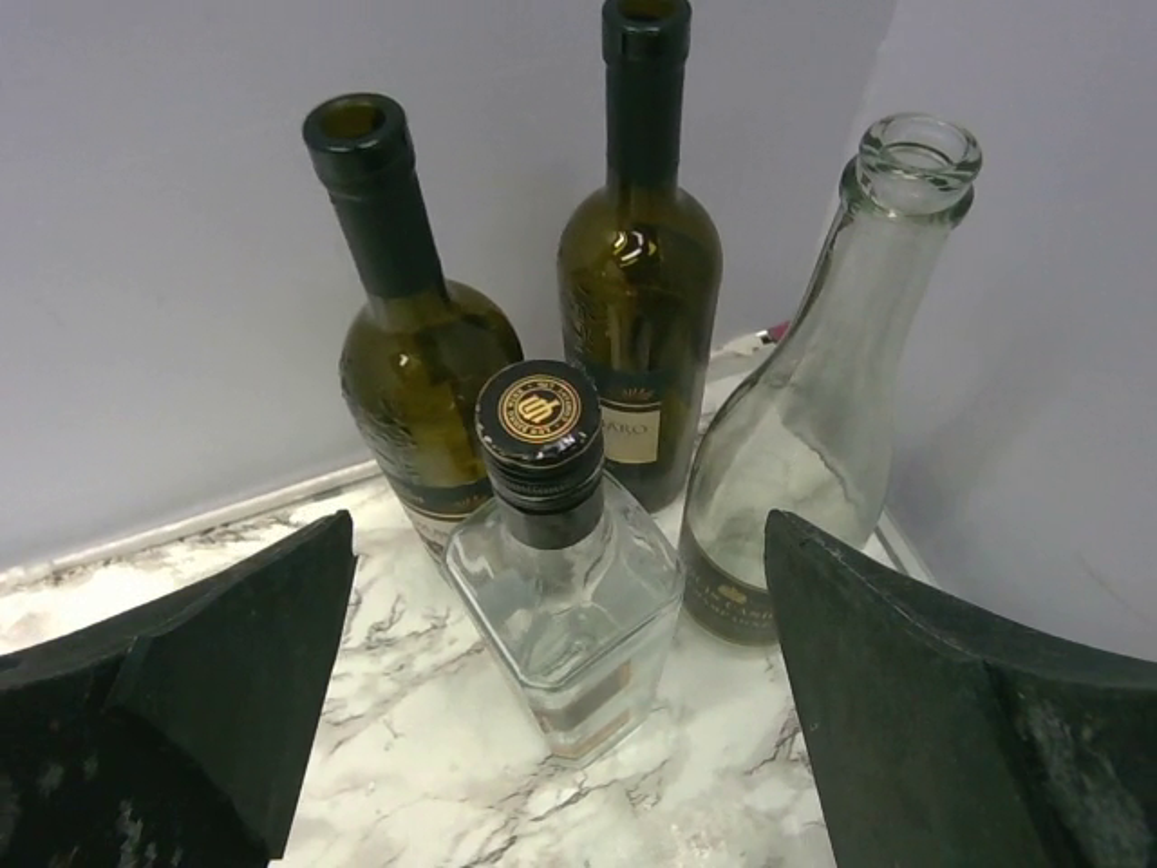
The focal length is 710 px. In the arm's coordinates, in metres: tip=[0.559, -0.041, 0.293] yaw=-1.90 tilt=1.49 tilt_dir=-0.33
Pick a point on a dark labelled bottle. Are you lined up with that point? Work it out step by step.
Dark labelled bottle: at (640, 261)
Where the gripper would land, going straight down: (578, 667)
Error right in the picture ≈ 0.028 m
Error up in the picture ≈ 0.160 m
Picture right, in the arm's axes = (cos(yaw), sin(yaw)) = (cos(-1.90), sin(-1.90)) = (-0.323, -0.946)
Picture up, in the arm's axes = (-sin(yaw), cos(yaw)) = (0.946, -0.323)
Move = error right × picture right + error up × picture up = 0.028 × (-0.323, -0.946) + 0.160 × (0.946, -0.323) = (0.142, -0.078) m
New position = tip + move = (0.559, -0.041) + (0.142, -0.078) = (0.701, -0.119) m
Distance to move = √(0.142² + (-0.078)²) = 0.162 m
Lined up (within 0.02 m)? 0.162 ≥ 0.02, so no
